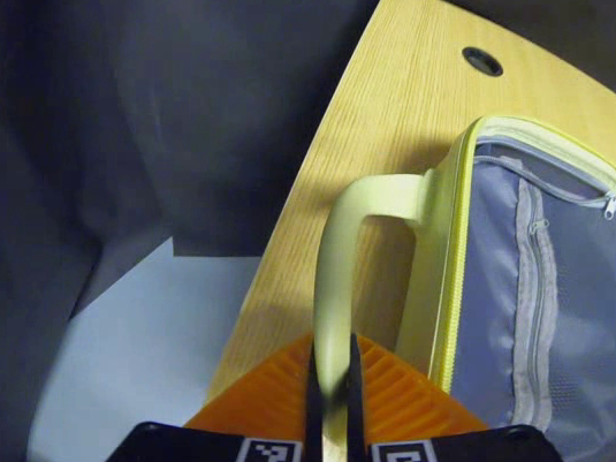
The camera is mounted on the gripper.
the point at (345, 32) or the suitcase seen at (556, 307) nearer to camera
the suitcase seen at (556, 307)
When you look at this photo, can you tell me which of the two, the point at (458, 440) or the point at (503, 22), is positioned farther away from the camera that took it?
the point at (503, 22)
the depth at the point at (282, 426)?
about 81 millimetres
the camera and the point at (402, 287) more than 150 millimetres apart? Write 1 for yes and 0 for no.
1
